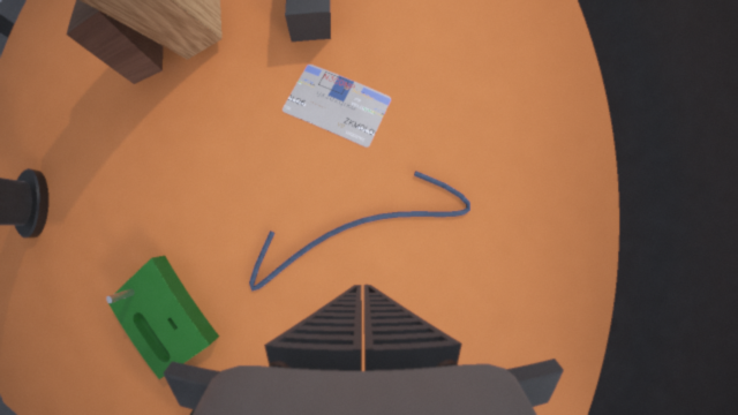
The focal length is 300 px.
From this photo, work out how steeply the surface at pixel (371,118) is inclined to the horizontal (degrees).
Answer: around 0°
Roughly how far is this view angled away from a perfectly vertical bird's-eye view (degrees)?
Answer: around 6°
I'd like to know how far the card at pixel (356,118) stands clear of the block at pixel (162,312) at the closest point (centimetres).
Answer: around 17.6 cm
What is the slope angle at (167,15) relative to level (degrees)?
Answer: around 90°
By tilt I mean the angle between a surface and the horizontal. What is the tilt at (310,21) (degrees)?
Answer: around 90°
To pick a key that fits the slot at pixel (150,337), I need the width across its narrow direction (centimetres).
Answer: around 1.7 cm
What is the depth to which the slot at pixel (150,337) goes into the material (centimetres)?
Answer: around 1.1 cm
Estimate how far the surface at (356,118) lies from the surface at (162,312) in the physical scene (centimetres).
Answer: around 24.9 cm
